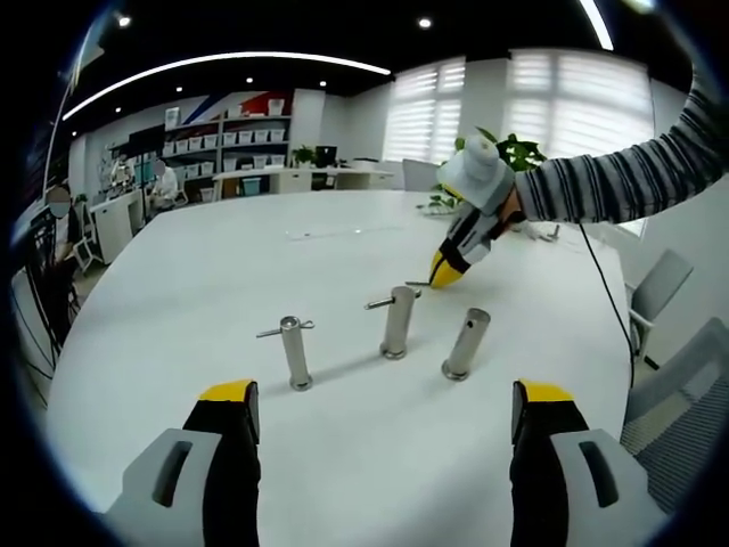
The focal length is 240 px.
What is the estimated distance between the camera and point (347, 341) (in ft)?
0.742

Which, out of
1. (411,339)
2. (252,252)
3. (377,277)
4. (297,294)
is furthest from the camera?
(252,252)

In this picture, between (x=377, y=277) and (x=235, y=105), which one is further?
(x=235, y=105)

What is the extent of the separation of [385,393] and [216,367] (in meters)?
0.149

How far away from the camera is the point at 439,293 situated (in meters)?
0.325

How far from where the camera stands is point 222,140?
11.497 ft

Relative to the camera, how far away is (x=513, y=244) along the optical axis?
61.5cm

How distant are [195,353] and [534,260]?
681mm

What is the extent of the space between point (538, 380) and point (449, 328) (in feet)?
0.382

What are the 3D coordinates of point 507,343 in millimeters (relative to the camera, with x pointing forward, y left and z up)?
(240, -146, -73)

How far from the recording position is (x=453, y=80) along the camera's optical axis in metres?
2.420

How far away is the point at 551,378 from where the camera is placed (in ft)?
0.620

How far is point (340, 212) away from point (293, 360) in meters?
0.585

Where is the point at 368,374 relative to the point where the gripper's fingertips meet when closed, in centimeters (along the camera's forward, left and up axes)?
(7.7, 1.2, -2.2)

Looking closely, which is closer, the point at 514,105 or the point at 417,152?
the point at 514,105

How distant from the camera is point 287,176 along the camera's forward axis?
2545 millimetres

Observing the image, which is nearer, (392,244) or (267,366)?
(267,366)

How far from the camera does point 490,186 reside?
222mm

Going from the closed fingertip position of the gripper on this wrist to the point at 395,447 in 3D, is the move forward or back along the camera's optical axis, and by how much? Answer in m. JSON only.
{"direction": "forward", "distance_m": 0.019}

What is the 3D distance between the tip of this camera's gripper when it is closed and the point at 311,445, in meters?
0.073

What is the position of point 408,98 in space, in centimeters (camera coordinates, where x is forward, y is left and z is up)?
(327.6, -50.1, 308.8)

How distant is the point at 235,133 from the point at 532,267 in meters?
5.351

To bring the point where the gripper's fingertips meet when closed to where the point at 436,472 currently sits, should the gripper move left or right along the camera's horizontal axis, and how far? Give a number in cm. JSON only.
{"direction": "right", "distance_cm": 3.4}

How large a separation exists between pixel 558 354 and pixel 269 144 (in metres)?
5.413

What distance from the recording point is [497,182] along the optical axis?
21.9 centimetres

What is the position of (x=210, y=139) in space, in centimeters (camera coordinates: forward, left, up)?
(333.9, 338.0, 278.7)

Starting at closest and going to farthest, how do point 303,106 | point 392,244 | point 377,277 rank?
point 377,277 → point 392,244 → point 303,106
